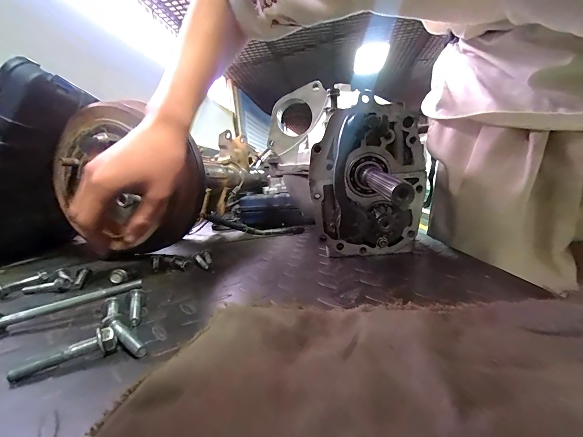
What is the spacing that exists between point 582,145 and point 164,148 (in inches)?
18.42

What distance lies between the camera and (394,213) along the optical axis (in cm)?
33.5

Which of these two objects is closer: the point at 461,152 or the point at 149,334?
the point at 149,334

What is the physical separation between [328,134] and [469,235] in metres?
0.224

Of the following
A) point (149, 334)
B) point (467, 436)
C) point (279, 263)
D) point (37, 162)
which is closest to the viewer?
point (467, 436)

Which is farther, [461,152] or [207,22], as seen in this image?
[461,152]

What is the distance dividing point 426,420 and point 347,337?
57 mm

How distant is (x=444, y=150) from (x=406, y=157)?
0.113 m

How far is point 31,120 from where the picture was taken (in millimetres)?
395

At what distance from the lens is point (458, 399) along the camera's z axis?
0.329 ft

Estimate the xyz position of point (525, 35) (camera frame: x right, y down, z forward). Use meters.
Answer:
(0.274, -0.214, 0.336)

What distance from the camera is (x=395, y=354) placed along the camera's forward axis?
0.128 metres

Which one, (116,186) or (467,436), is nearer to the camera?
(467,436)

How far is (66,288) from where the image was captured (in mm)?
312

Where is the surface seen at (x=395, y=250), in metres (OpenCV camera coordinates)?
(0.132, 0.041, 0.360)

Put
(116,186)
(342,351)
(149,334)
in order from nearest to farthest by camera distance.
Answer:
1. (342,351)
2. (149,334)
3. (116,186)

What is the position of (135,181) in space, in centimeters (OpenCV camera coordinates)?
(-15.3, -3.6, 28.6)

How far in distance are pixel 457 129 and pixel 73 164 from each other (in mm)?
552

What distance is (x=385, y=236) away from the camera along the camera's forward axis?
1.127ft

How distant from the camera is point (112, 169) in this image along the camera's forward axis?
0.914 feet

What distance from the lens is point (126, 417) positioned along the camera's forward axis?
0.313ft

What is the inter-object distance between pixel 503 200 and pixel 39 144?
0.644 m

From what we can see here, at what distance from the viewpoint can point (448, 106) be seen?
402 mm
